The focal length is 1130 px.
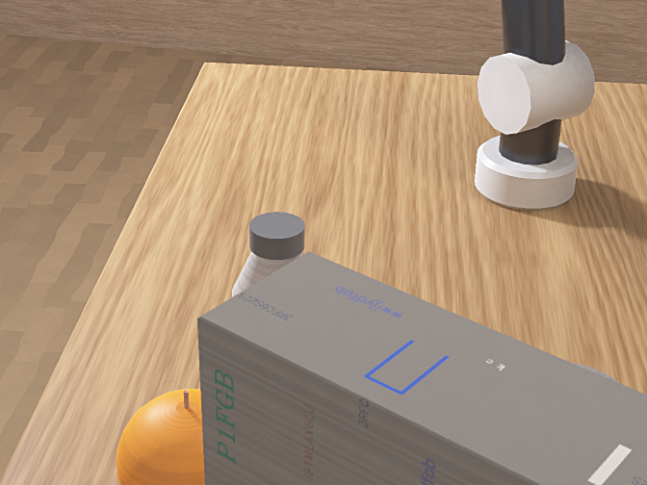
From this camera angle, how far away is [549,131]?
0.909 metres

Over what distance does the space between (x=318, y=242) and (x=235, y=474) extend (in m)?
0.473

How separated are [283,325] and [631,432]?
12.0cm

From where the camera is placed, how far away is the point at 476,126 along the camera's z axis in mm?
1073

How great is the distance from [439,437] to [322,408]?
1.81 inches

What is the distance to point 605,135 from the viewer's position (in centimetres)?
106.1

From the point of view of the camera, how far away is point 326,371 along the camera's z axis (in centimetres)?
36.1

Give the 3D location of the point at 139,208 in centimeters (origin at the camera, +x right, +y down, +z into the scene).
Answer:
(-14.9, -2.8, 91.7)

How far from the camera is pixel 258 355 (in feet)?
1.227

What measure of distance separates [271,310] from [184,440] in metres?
0.197

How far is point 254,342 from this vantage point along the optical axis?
14.75 inches

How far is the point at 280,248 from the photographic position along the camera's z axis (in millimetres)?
596

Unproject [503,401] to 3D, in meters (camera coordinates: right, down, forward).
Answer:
(0.056, 0.050, 0.349)

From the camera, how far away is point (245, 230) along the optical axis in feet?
2.915

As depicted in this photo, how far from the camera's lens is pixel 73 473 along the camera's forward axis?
25.21 inches

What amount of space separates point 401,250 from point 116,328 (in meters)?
0.229

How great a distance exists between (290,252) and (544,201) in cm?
37.8

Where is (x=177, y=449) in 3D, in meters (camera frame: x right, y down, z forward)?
(-0.073, 0.103, 0.564)
